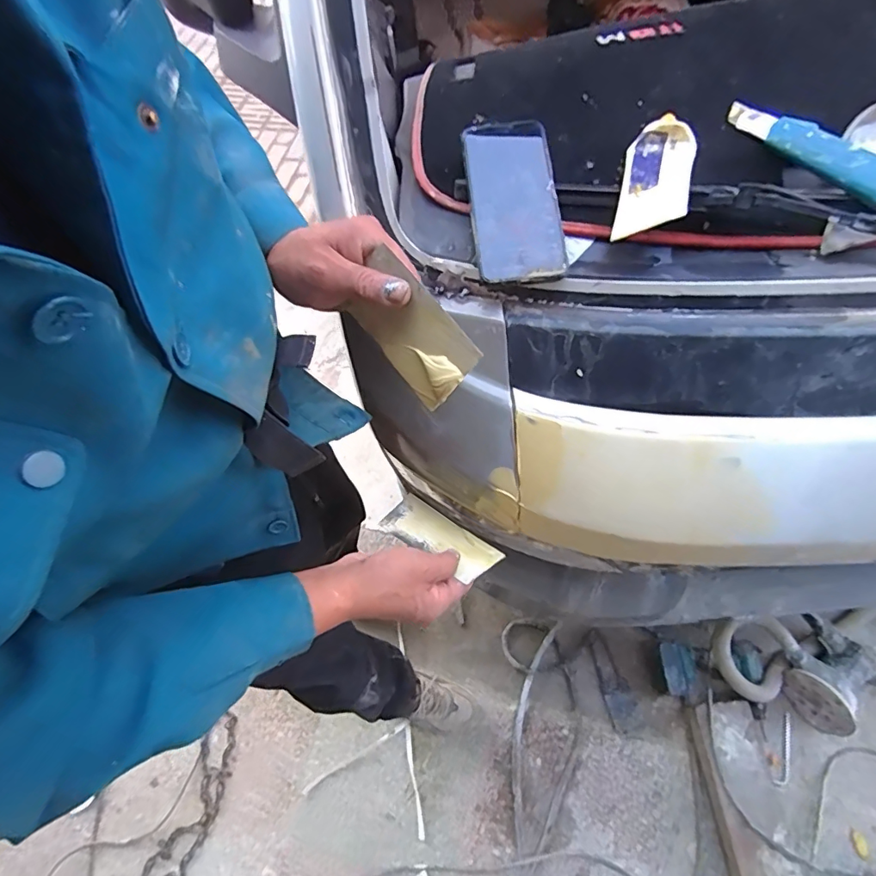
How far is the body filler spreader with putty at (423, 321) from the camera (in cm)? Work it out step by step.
Opposite edges: (366, 258), (465, 376)
Actual size parallel to the image plane ~ 11.9 cm
Size in the image = sqrt((465 - 366)**2 + (376 - 258)**2) = 154 px
Focal length ~ 490 px
Distance = focal length * actual size / size in the image = 490 * 11.9 / 154 = 37.9 cm
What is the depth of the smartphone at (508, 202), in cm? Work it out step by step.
Opposite edges: (503, 123), (525, 282)
Actual size parallel to the image plane ~ 14.4 cm
Size in the image = sqrt((525 - 503)**2 + (282 - 123)**2) = 161 px
Distance = focal length * actual size / size in the image = 490 * 14.4 / 161 = 43.8 cm
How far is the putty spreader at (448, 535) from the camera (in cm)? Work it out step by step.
Opposite edges: (391, 510), (486, 571)
Actual size parallel to the image plane ~ 12.8 cm
Size in the image = sqrt((486 - 391)**2 + (571 - 510)**2) = 113 px
Distance = focal length * actual size / size in the image = 490 * 12.8 / 113 = 55.5 cm
